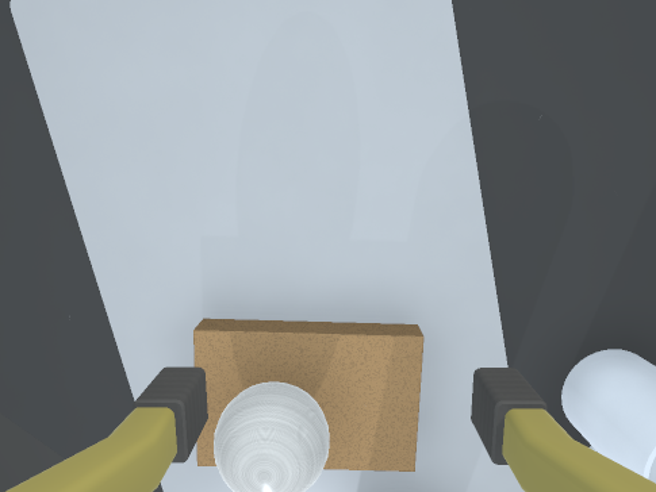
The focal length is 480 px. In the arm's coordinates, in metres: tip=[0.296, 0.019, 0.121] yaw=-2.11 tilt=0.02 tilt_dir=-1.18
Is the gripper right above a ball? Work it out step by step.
Ball: pixel (271, 444)
Spot straight below the gripper: (335, 251)
Gap right in the image ~ -0.034 m
Gap up in the image ~ -0.086 m
Image right, in the arm's axes = (cos(yaw), sin(yaw)) = (cos(-2.11), sin(-2.11)) = (-0.513, -0.858)
Image up, in the arm's axes = (-sin(yaw), cos(yaw)) = (0.858, -0.513)
Move = gap right * image right + gap up * image up = -0.034 * (-0.513, -0.858) + (-0.086) * (0.858, -0.513) = (-0.056, 0.073) m
New position = tip + move = (0.296, 0.019) + (-0.056, 0.073) = (0.240, 0.092) m
Length of the move = sqrt((-0.056)**2 + 0.073**2) = 0.092 m
Lined up (within 0.02 m)? 0.092 >= 0.02, so no
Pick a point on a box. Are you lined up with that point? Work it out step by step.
Box: pixel (333, 371)
Spot straight below the gripper: (335, 251)
Gap right in the image ~ -0.002 m
Gap up in the image ~ -0.074 m
Image right, in the arm's axes = (cos(yaw), sin(yaw)) = (cos(-2.11), sin(-2.11)) = (-0.513, -0.858)
Image up, in the arm's axes = (-sin(yaw), cos(yaw)) = (0.858, -0.513)
Move = gap right * image right + gap up * image up = -0.002 * (-0.513, -0.858) + (-0.074) * (0.858, -0.513) = (-0.062, 0.040) m
New position = tip + move = (0.296, 0.019) + (-0.062, 0.040) = (0.234, 0.059) m
Length of the move = sqrt((-0.062)**2 + 0.040**2) = 0.074 m
Lined up (within 0.02 m)? 0.074 >= 0.02, so no
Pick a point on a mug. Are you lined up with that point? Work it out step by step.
Mug: pixel (626, 412)
Spot straight below the gripper: (335, 251)
Gap right in the image ~ 0.166 m
Gap up in the image ~ -0.084 m
Image right, in the arm's axes = (cos(yaw), sin(yaw)) = (cos(-2.11), sin(-2.11)) = (-0.513, -0.858)
Image up, in the arm's axes = (-sin(yaw), cos(yaw)) = (0.858, -0.513)
Move = gap right * image right + gap up * image up = 0.166 * (-0.513, -0.858) + (-0.084) * (0.858, -0.513) = (-0.157, -0.099) m
New position = tip + move = (0.296, 0.019) + (-0.157, -0.099) = (0.139, -0.080) m
Length of the move = sqrt((-0.157)**2 + (-0.099)**2) = 0.186 m
Lined up (within 0.02 m)? 0.186 >= 0.02, so no
